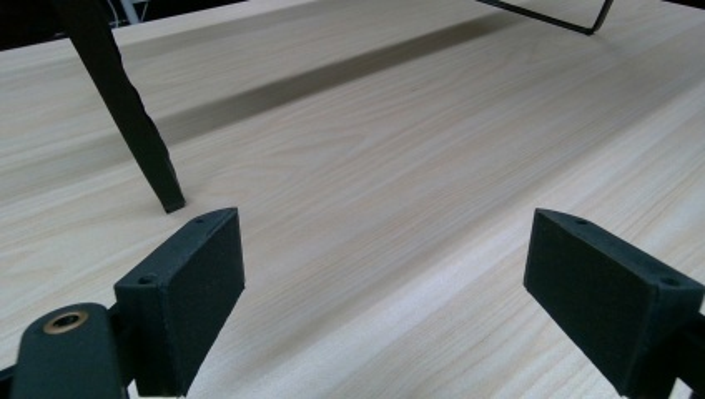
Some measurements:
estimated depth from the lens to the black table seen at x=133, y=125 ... 17.2 centimetres.
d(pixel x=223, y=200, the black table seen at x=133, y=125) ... 6.6 centimetres.
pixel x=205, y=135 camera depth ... 26.6 centimetres.
